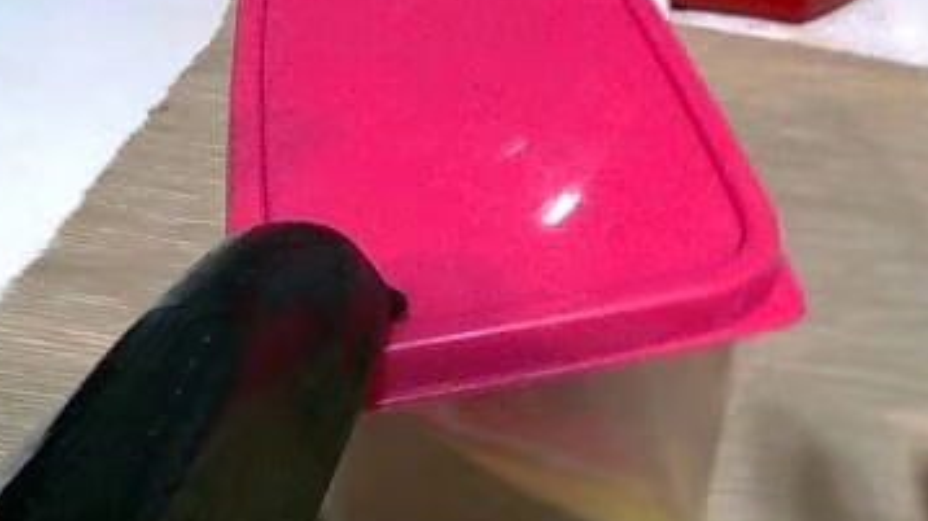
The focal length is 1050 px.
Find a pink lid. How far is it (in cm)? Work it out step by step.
Position in the image: (483, 104)
Edge pixels: (230, 199), (719, 110)
Span in pixels = sqrt((719 - 230)^2 + (199 - 110)^2) = 497 px
Real span: about 6.3 cm
Distance = focal length * real span / span in pixels = 1050 * 6.3 / 497 = 13.3 cm
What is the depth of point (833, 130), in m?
0.257
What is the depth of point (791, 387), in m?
0.182
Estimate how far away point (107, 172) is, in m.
0.212
